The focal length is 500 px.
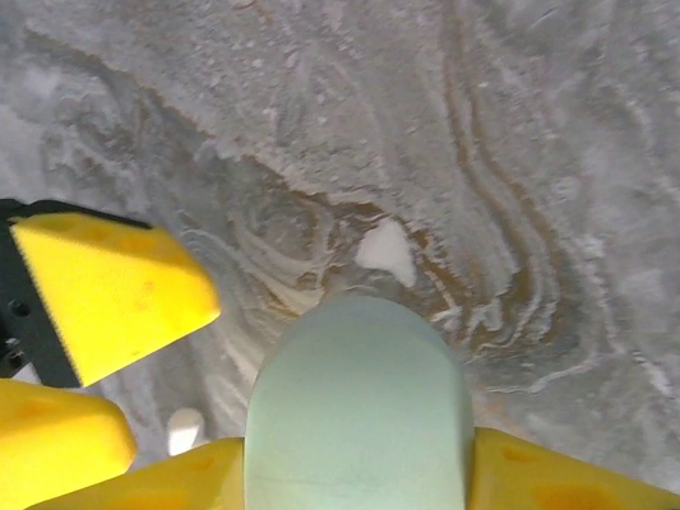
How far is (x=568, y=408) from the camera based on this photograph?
0.124 metres

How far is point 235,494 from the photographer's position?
7.7 centimetres

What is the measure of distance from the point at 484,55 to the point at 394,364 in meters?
0.088

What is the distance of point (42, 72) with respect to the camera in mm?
267

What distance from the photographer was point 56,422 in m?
0.087

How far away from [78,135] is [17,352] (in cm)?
12.3

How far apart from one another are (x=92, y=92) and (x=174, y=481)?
0.222 m

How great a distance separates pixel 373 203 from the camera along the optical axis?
0.503 feet

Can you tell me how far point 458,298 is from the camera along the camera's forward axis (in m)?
0.139

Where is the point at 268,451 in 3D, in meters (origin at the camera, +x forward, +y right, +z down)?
(0.084, -0.012, 0.034)

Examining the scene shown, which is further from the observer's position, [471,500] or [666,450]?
[666,450]

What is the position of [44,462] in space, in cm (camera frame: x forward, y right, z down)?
(8.6, -5.2, 3.6)

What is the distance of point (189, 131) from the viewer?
0.201 metres

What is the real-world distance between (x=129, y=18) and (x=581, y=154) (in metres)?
0.196

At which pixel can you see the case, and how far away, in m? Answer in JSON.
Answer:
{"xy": [355, 436], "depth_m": 0.083}

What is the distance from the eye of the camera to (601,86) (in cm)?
11.4

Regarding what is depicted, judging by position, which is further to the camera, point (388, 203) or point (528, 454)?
point (388, 203)

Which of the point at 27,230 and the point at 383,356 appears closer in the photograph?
the point at 383,356
